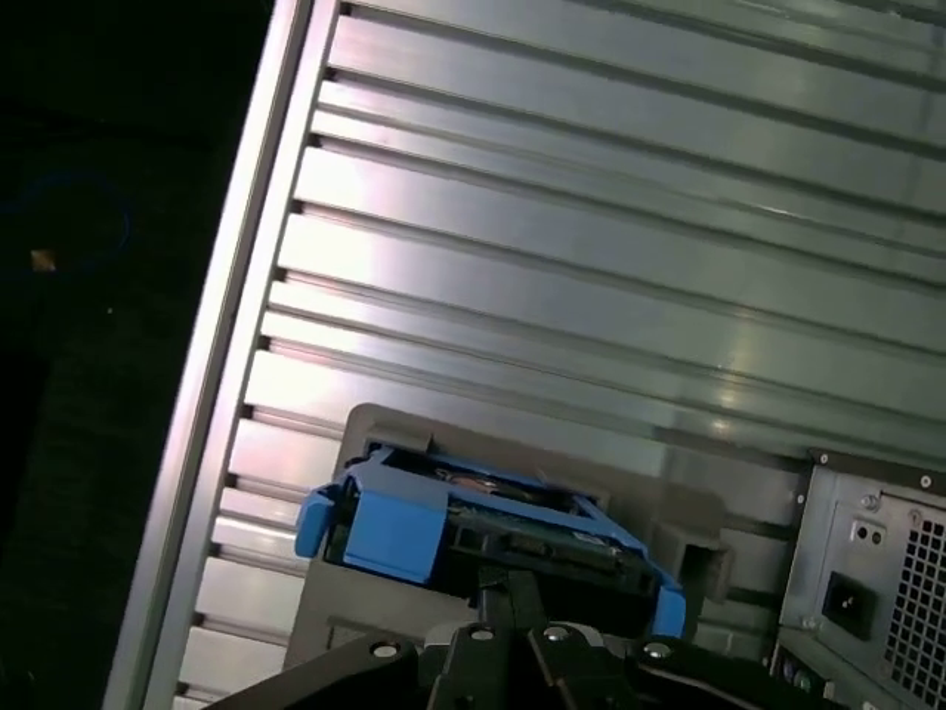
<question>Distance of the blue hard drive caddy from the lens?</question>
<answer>Approximately 17.2 centimetres.</answer>
